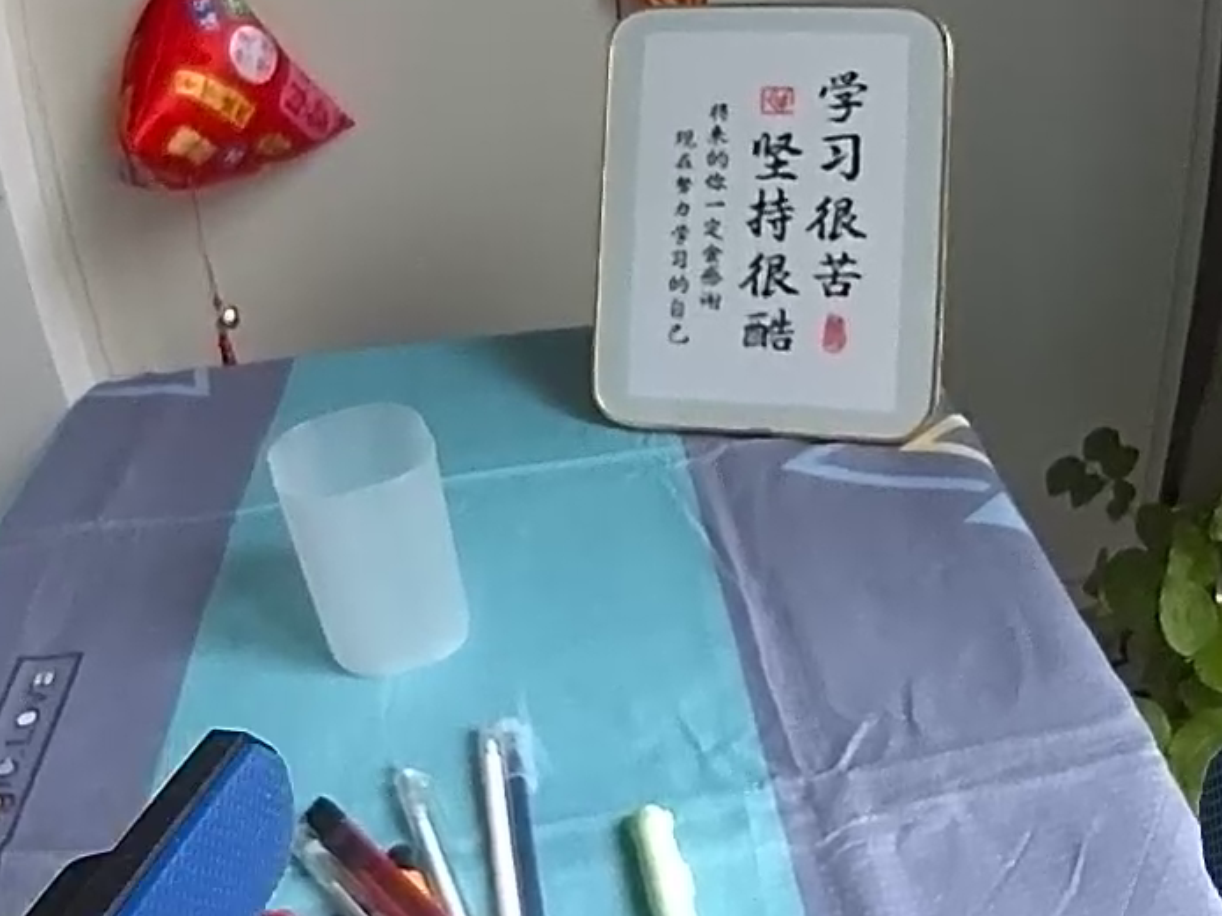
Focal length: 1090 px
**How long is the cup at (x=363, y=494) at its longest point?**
Somewhere around 11.4cm.

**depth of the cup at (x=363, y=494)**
That's 39.5cm.

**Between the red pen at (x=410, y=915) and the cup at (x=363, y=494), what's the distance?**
Best guess: 15.9cm.

